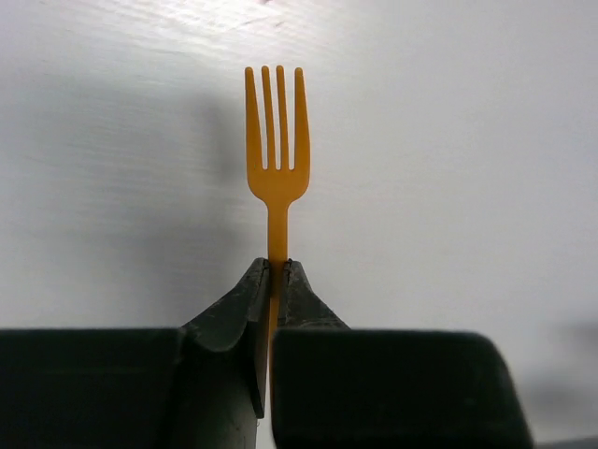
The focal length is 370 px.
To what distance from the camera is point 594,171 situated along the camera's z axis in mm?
282

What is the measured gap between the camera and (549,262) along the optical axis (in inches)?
12.11

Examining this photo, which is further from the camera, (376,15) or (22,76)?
(376,15)

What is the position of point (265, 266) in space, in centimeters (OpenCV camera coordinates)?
(-0.9, 1.4, 13.3)

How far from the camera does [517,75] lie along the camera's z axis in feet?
0.741

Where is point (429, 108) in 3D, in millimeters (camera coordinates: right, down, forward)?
(81, -70, 215)

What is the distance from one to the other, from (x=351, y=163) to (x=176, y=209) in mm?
101

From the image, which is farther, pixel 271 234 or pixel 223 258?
pixel 223 258

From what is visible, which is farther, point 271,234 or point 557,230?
point 557,230

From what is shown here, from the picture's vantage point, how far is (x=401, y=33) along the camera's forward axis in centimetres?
19.3

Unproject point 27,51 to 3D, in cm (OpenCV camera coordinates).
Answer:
(-10.7, -7.1, 14.7)

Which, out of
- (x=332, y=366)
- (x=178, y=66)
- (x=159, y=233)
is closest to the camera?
(x=332, y=366)

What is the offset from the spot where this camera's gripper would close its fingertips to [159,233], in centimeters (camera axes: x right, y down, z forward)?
(-6.5, -1.4, 4.3)

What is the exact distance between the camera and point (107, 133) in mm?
168

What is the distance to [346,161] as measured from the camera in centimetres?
21.1

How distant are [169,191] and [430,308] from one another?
0.210 meters

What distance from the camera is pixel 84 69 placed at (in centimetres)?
15.6

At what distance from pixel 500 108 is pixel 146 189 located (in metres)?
0.219

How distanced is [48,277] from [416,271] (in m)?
0.226

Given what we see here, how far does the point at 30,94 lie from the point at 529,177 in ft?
0.994

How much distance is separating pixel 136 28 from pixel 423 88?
0.499 feet

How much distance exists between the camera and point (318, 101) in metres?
0.193

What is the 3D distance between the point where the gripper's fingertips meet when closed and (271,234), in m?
0.019

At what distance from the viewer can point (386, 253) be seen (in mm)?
247

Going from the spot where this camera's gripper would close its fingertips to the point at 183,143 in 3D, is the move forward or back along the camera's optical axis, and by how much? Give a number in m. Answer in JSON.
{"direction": "forward", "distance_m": 0.030}

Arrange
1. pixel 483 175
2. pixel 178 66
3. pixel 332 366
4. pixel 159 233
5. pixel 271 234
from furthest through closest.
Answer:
pixel 483 175, pixel 159 233, pixel 178 66, pixel 271 234, pixel 332 366

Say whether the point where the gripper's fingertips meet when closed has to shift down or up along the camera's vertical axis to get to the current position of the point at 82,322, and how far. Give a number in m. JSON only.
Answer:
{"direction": "down", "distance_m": 0.035}
